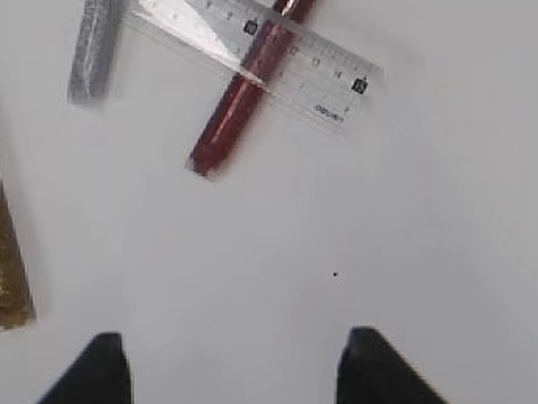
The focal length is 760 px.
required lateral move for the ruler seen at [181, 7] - left
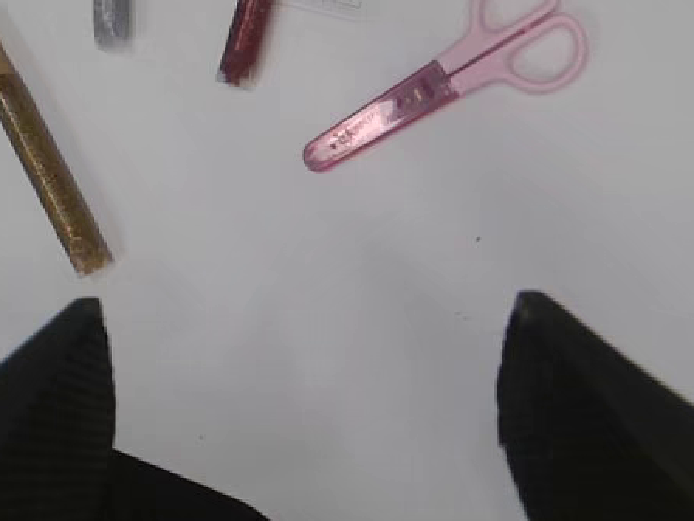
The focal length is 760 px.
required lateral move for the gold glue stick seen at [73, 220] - left
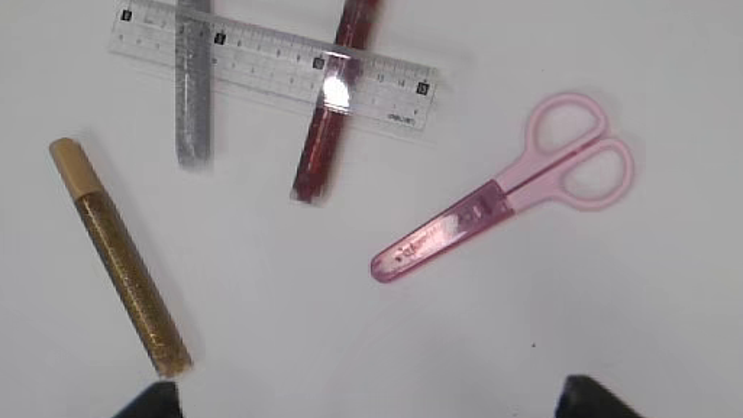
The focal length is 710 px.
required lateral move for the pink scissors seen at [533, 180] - right
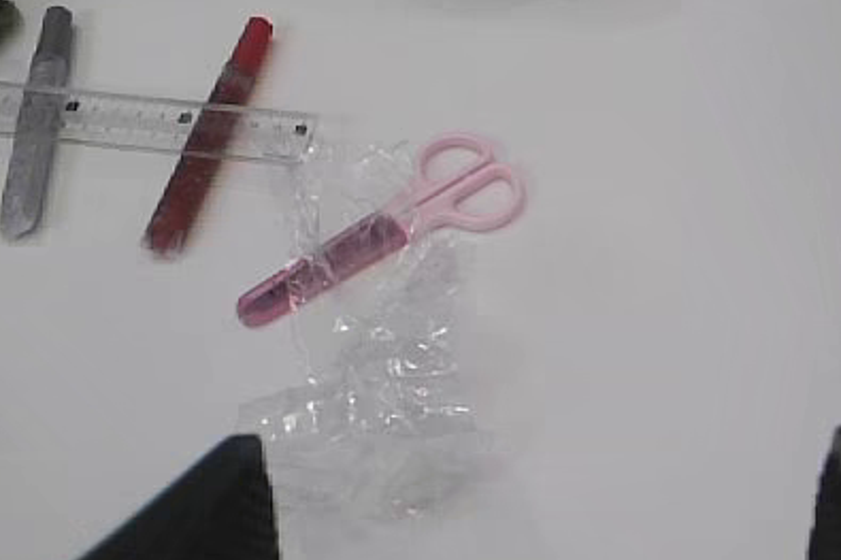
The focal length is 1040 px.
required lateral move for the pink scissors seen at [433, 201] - left
